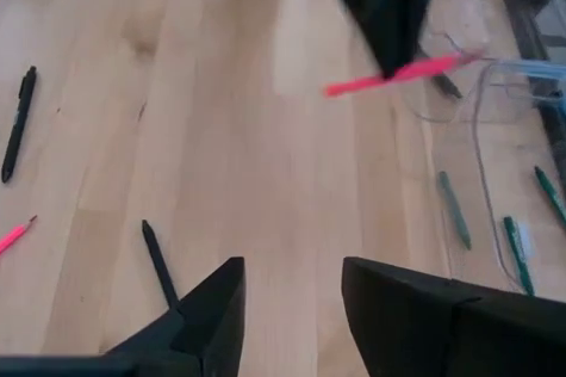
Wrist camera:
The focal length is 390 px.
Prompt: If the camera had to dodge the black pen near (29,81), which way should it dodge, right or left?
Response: Right

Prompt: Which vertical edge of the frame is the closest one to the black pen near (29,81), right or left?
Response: Left

